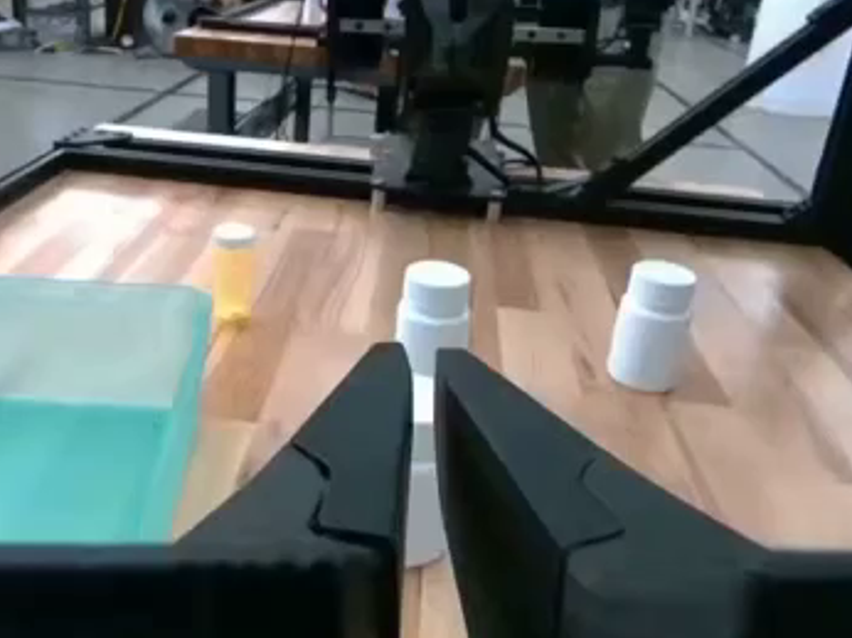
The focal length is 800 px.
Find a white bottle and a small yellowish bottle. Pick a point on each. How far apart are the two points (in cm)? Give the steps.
White bottle: at (648, 355), depth ≈ 47.0 cm
Small yellowish bottle: at (232, 235), depth ≈ 53.6 cm
Offset across the image ≈ 26.6 cm
Depth offset = 53.6 - 47.0 = 6.6 cm
Distance = sqrt(offset across the image^2 + depth offset^2) = sqrt(26.6^2 + 6.6^2) = 27.4 cm
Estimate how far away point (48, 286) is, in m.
0.399
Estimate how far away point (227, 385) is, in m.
0.453
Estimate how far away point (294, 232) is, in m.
0.676
